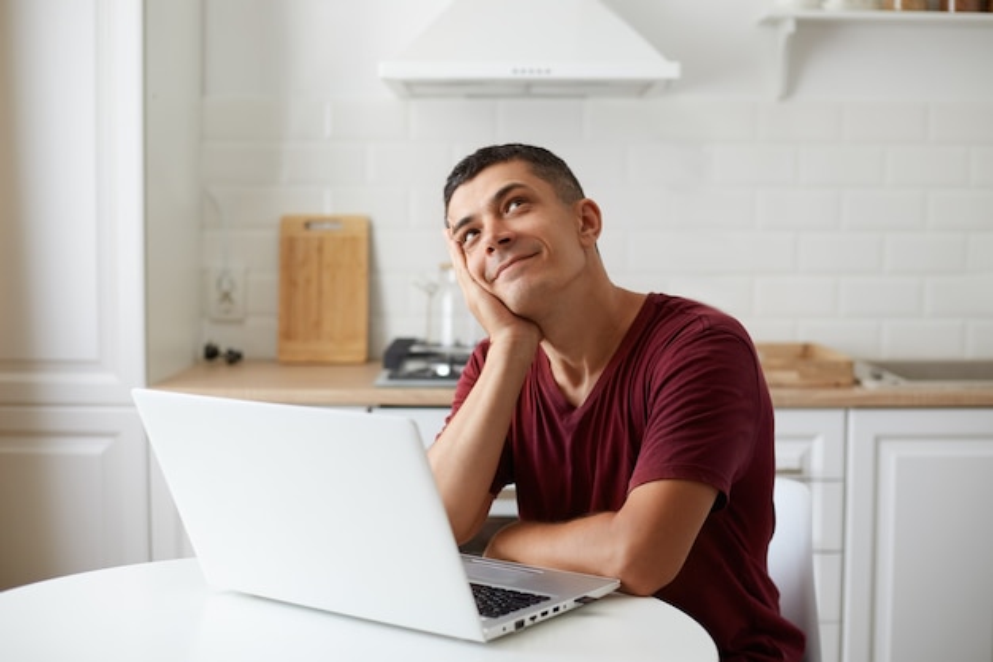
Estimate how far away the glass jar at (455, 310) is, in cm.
340.0
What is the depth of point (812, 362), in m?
2.920
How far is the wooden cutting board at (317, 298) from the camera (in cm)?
341.0
